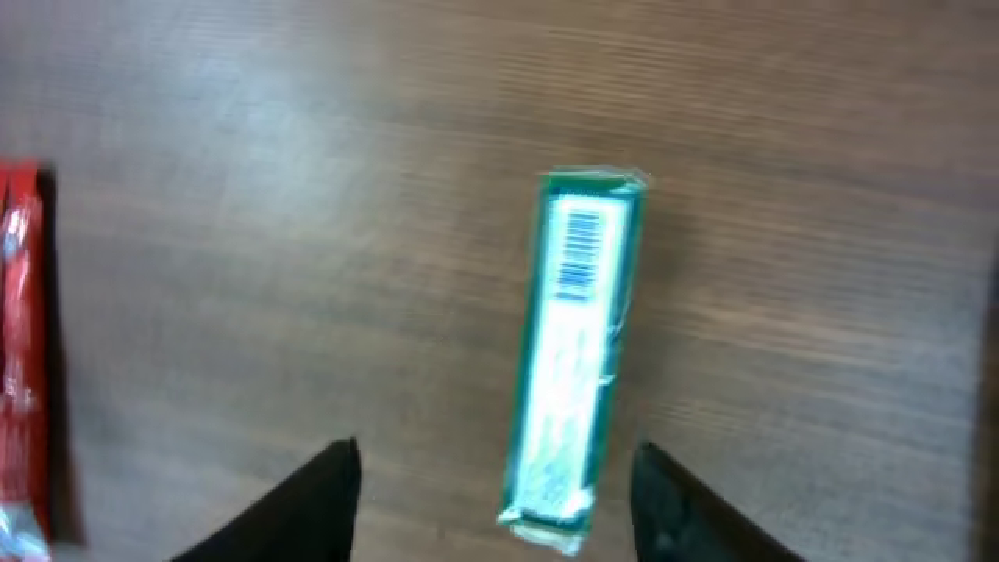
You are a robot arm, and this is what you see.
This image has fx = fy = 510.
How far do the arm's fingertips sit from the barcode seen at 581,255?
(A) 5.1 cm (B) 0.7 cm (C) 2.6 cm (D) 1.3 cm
A
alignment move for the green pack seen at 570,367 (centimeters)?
right 1.8 cm, up 0.2 cm
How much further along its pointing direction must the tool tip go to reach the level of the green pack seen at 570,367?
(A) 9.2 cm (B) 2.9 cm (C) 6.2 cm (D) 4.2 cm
B
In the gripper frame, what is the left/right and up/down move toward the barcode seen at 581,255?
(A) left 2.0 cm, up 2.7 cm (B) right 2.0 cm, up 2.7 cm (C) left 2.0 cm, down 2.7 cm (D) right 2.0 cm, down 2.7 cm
B
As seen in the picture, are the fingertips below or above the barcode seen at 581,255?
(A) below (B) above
A
